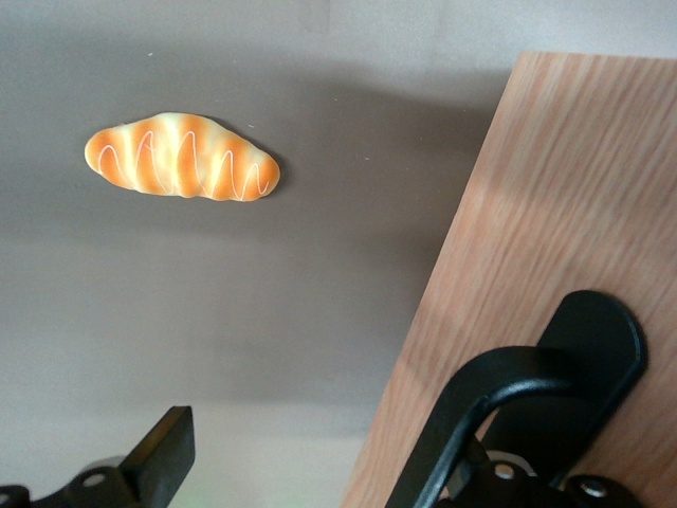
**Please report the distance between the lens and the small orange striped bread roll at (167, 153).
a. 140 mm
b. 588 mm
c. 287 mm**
c

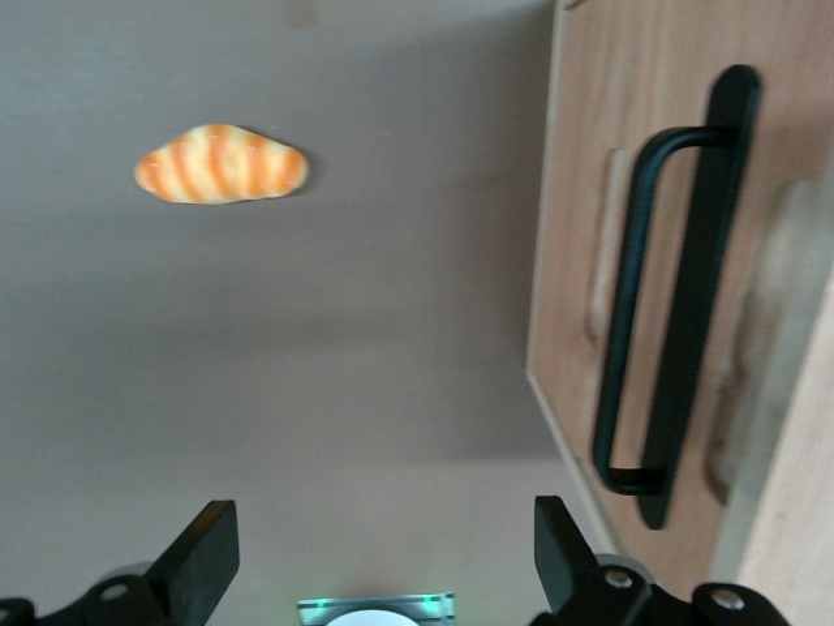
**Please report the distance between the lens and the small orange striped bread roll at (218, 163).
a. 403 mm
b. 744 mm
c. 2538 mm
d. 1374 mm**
a

